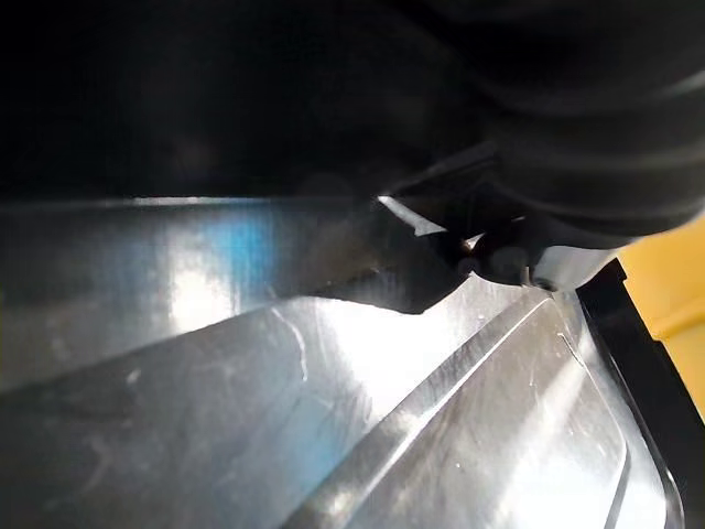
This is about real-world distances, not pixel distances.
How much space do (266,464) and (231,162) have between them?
6.0 cm

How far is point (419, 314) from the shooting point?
4.30 inches

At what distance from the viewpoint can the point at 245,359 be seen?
0.069m

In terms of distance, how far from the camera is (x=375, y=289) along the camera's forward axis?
0.324 ft

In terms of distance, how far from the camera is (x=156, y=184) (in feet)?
0.202

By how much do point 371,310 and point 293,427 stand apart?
37 mm

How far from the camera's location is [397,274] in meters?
0.108

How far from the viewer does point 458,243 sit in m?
0.133

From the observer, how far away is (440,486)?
0.329 feet

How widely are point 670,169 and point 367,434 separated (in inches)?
3.22

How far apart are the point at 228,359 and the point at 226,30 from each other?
0.180ft

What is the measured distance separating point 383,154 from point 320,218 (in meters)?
0.028

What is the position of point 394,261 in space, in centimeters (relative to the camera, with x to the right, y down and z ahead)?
(1.1, -0.4, 10.9)

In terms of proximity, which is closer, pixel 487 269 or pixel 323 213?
pixel 323 213

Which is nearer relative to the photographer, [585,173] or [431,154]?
[585,173]

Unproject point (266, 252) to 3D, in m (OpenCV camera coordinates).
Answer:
(-0.022, -0.005, 0.076)

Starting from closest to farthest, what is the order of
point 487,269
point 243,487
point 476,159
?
point 243,487 → point 476,159 → point 487,269

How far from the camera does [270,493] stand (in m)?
0.065

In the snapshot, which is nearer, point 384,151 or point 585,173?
point 585,173

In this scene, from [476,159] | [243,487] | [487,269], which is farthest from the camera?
[487,269]

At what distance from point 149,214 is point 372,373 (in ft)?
0.208

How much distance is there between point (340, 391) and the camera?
0.269 feet

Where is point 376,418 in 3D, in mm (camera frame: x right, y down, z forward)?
(4, 37, 87)
